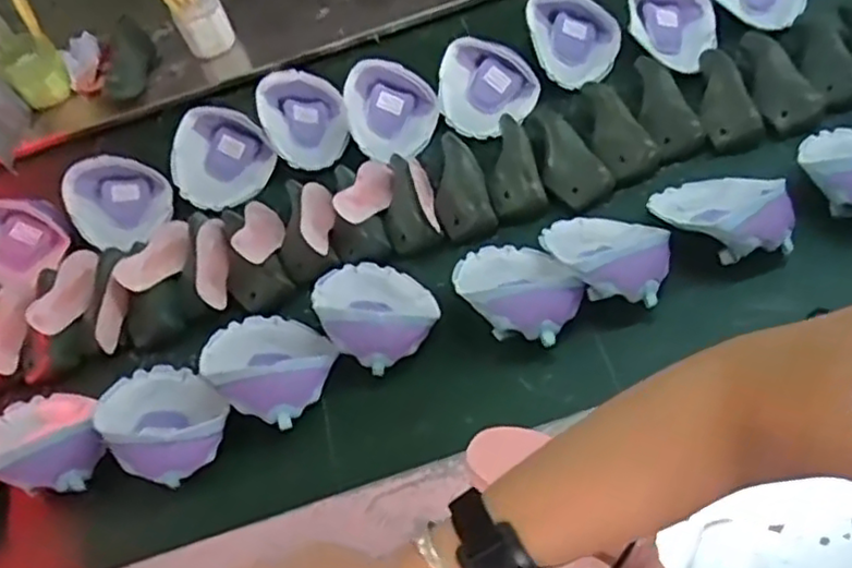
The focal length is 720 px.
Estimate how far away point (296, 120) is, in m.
0.99
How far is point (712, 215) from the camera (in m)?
0.78
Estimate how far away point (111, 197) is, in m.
0.98
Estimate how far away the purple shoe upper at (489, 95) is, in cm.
100.8
